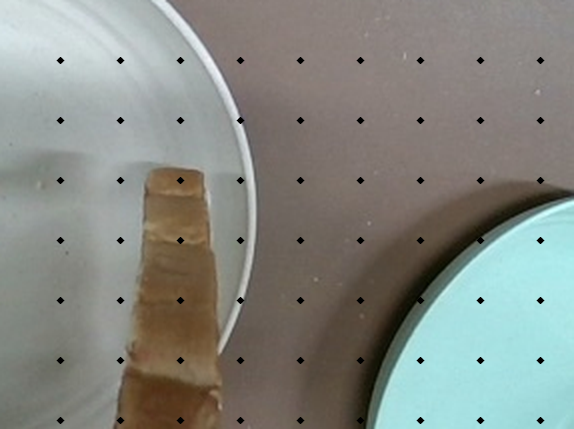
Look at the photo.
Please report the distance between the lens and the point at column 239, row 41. roughly 269 mm
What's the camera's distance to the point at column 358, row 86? roughly 298 mm
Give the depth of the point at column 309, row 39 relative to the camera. roughly 281 mm
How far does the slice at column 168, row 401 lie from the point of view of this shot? roughly 135 mm
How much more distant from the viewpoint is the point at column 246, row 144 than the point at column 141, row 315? roughly 129 mm
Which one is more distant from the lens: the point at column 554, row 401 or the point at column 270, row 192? the point at column 554, row 401
